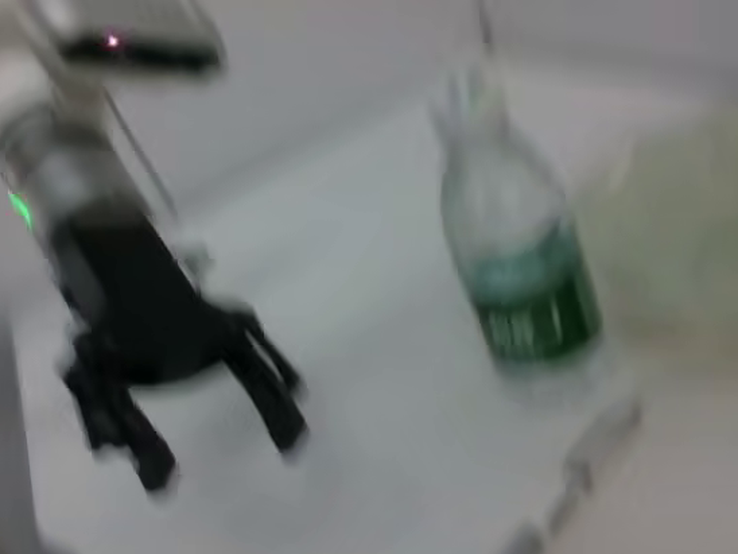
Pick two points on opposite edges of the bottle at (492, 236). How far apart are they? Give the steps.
True size ≈ 5.8 cm
Edge pixels: (451, 250), (570, 211)
Size in pixels = √((570 − 451)² + (250 − 211)²) = 125 px
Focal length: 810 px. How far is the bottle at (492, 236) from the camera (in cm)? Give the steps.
Distance = focal length × true size / size in pixels = 810 × 5.8 / 125 = 37.6 cm
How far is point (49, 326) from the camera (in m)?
0.819
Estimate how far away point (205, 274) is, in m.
0.770
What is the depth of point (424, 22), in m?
0.901
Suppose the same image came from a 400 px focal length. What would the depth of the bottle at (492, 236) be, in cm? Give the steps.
Distance = focal length × true size / size in pixels = 400 × 5.8 / 125 = 18.6 cm
